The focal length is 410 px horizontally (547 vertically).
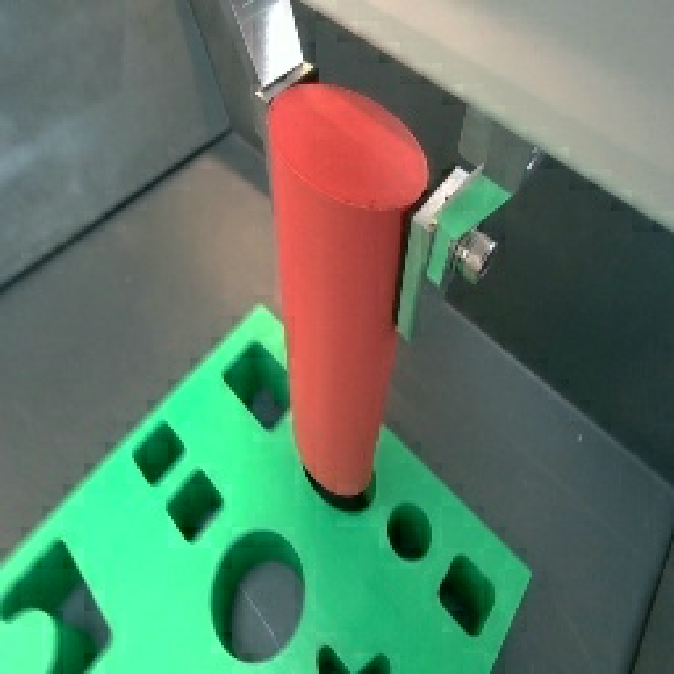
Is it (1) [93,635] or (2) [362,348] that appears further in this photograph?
(1) [93,635]

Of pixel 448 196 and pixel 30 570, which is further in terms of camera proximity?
pixel 30 570

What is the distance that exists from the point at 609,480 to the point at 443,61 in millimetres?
325

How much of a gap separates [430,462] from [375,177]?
0.788ft

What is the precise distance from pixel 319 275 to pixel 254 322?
20.2 cm

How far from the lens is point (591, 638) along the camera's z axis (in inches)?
10.30

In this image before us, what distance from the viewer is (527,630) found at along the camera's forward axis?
26.3 cm

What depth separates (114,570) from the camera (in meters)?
0.233

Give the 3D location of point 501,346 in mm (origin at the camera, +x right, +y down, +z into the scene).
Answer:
(154, 6, 366)

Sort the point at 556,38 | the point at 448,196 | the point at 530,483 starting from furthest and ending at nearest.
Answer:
the point at 530,483 > the point at 448,196 > the point at 556,38

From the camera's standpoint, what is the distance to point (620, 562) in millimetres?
283

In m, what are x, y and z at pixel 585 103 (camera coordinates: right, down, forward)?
(0.041, -0.028, 0.064)

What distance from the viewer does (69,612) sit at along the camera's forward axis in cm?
26.7

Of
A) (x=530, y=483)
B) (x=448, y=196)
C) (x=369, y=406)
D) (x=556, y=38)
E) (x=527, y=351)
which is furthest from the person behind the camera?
(x=527, y=351)

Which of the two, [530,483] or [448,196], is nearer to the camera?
[448,196]

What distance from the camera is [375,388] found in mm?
161

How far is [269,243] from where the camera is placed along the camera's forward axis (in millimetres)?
429

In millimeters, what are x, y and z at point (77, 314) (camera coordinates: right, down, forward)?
(-237, -16, 384)

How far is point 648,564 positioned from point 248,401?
0.303 m

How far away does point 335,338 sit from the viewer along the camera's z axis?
13.7 cm

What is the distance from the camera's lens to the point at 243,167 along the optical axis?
1.609 ft

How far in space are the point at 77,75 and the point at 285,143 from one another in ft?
1.444

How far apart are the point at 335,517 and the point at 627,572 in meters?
0.208
